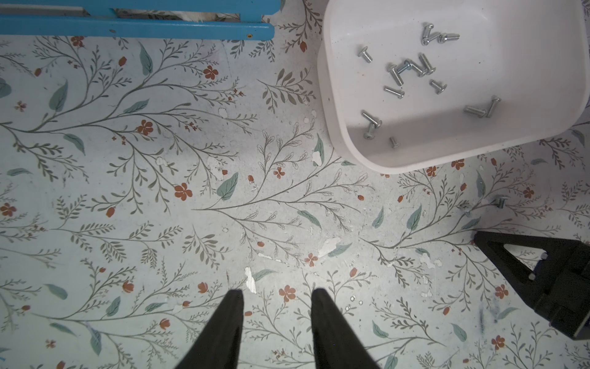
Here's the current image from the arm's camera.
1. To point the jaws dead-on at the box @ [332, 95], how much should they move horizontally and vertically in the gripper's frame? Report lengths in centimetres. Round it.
right by 4 centimetres / up by 7 centimetres
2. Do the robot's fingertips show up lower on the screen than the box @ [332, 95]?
yes
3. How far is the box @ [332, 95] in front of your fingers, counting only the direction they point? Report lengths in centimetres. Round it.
13 centimetres
